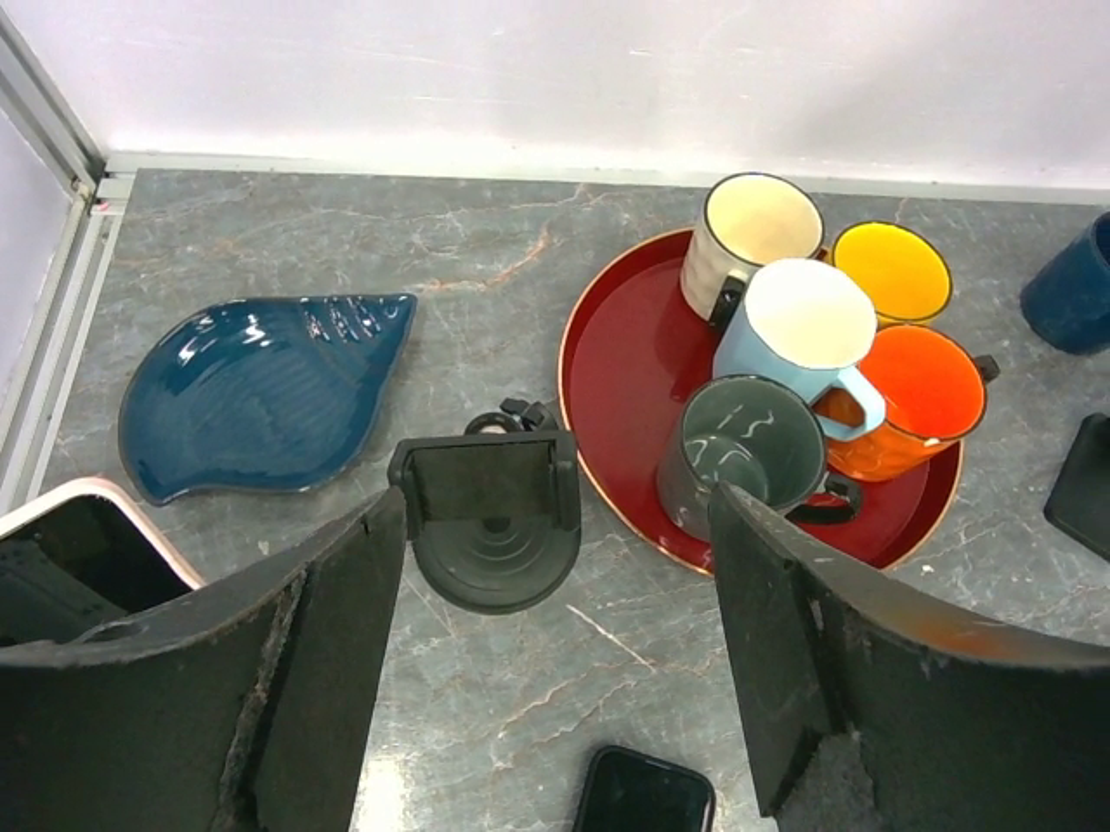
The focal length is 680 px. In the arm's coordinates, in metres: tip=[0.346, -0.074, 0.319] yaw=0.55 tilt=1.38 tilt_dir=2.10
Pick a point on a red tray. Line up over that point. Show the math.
Red tray: at (637, 347)
Going straight down, the gripper lands at: (518, 685)
Gap right in the picture ≈ 0.086 m
Gap up in the picture ≈ 0.246 m
Picture right, in the arm's axes = (cos(yaw), sin(yaw)) = (cos(0.55), sin(0.55)) = (0.853, 0.523)
Picture up, in the arm's axes = (-sin(yaw), cos(yaw)) = (-0.523, 0.853)
Move = gap right × picture right + gap up × picture up = 0.086 × (0.853, 0.523) + 0.246 × (-0.523, 0.853) = (-0.055, 0.255) m
Target = tip + move = (0.346, -0.074) + (-0.055, 0.255) = (0.291, 0.181) m
Distance to move = √((-0.055)² + 0.255²) = 0.261 m
Lined up to begin with (within 0.02 m)? 0.261 ≥ 0.02, so no
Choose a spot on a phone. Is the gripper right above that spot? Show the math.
Phone: at (637, 793)
Going straight down, the gripper lands at: (518, 685)
Gap right in the picture ≈ 0.070 m
Gap up in the picture ≈ -0.059 m
Picture right, in the arm's axes = (cos(yaw), sin(yaw)) = (cos(0.55), sin(0.55)) = (0.853, 0.523)
Picture up, in the arm's axes = (-sin(yaw), cos(yaw)) = (-0.523, 0.853)
Move = gap right × picture right + gap up × picture up = 0.070 × (0.853, 0.523) + (-0.059) × (-0.523, 0.853) = (0.091, -0.014) m
Target = tip + move = (0.346, -0.074) + (0.091, -0.014) = (0.437, -0.088) m
Distance to move = √(0.091² + (-0.014)²) = 0.092 m
Lined up (within 0.02 m)? 0.092 ≥ 0.02, so no
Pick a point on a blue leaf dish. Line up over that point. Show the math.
Blue leaf dish: at (255, 397)
Going straight down, the gripper lands at: (518, 685)
Gap right in the picture ≈ -0.186 m
Gap up in the picture ≈ 0.182 m
Picture right, in the arm's axes = (cos(yaw), sin(yaw)) = (cos(0.55), sin(0.55)) = (0.853, 0.523)
Picture up, in the arm's axes = (-sin(yaw), cos(yaw)) = (-0.523, 0.853)
Move = gap right × picture right + gap up × picture up = -0.186 × (0.853, 0.523) + 0.182 × (-0.523, 0.853) = (-0.254, 0.058) m
Target = tip + move = (0.346, -0.074) + (-0.254, 0.058) = (0.092, -0.016) m
Distance to move = √((-0.254)² + 0.058²) = 0.261 m
Lined up to begin with (within 0.02 m)? 0.261 ≥ 0.02, so no
